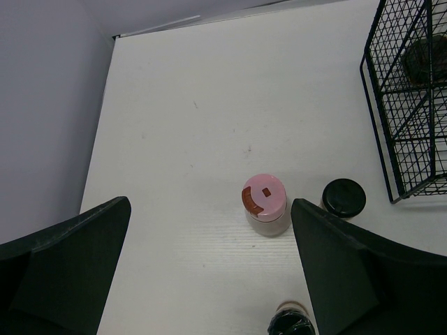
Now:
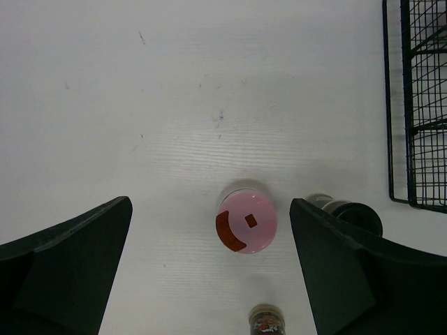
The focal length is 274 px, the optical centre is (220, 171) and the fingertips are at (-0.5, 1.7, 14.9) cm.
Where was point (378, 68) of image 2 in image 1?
[362, 109]
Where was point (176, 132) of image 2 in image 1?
[217, 161]
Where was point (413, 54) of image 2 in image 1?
[382, 94]
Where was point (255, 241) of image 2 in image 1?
[270, 206]
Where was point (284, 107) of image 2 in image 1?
[296, 140]
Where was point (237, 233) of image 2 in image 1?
[256, 201]
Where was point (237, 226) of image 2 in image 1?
[257, 197]
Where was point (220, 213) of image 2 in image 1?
[244, 188]
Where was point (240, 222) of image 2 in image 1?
[259, 194]
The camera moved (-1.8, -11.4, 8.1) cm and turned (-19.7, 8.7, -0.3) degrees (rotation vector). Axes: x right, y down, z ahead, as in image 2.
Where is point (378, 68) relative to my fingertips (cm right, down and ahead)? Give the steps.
Match in image 1: (362, 109)
Lens distortion: small
Without the rotation = (362, 109) rotated by (19.7, -8.7, 0.3) degrees = (329, 6)
Shift in y = 6 − 68 = -62 px
Pixels from centre = 6 − 171 = -165 px
Depth = (focal length × move down − pixels from centre × move ahead) / shift = (274 × (-11.4) − (-165) × 8.1) / (-62) = (-3123.6 − (-1336.5)) / (-62) = -1787.1 / (-62) = 28.8 cm
Right of the camera ≈ 16.8 cm
Down from the camera ≈ -11.0 cm
Offset = (right, down, depth) − fingertips = (16.8, -11.0, 28.8) − (-0.5, 1.7, 14.9) = (17.3, -12.7, 13.9) cm
Is that point where the fingertips would close? no
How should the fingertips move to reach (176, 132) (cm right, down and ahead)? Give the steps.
Match in image 1: (217, 161)
Lens distortion: small
Without the rotation = (217, 161) rotated by (19.7, -8.7, 0.3) degrees = (173, 60)
Shift in y = 60 − 132 = -72 px
Pixels from centre = 60 − 171 = -111 px
Depth = (focal length × move down − pixels from centre × move ahead) / shift = (274 × (-11.4) − (-111) × 8.1) / (-72) = (-3123.6 − (-899.1)) / (-72) = -2224.5 / (-72) = 30.9 cm
Right of the camera = (x − centre x) × depth / focal length = (176 − 220) × 30.9 / 274 = -5.0 cm
Down from the camera = (y − centre y) × depth / focal length = (132 − 171) × 30.9 / 274 = -4.4 cm
Offset = (right, down, depth) − fingertips = (-5.0, -4.4, 30.9) − (-0.5, 1.7, 14.9) = (-4.5, -6.1, 16.0) cm
Is that point where the fingertips would close? no
